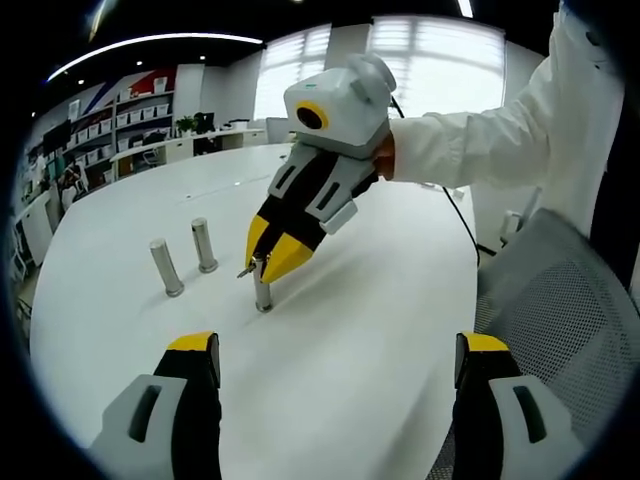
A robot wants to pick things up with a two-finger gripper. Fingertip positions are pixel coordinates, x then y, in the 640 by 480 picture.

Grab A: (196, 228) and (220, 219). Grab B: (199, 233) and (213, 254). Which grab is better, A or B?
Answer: B

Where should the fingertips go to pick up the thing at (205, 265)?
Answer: [[191, 240], [215, 248]]

